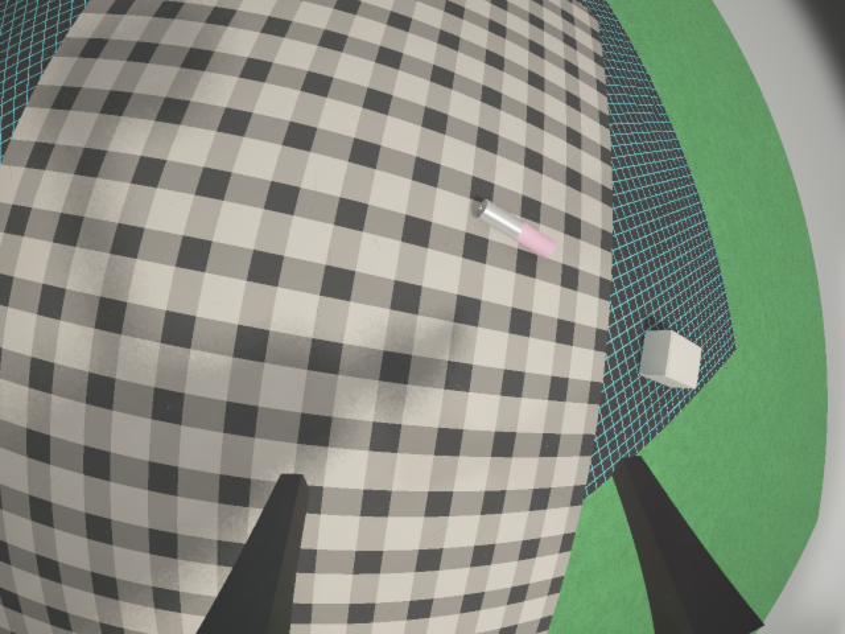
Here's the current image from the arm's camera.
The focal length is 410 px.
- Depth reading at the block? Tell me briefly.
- The range from the camera to the block is 21.5 centimeters.
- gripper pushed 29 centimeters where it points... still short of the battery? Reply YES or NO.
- NO
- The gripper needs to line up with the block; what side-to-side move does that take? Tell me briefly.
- Lining my fingers up with the block takes a sideways move of 13.9 centimeters right.
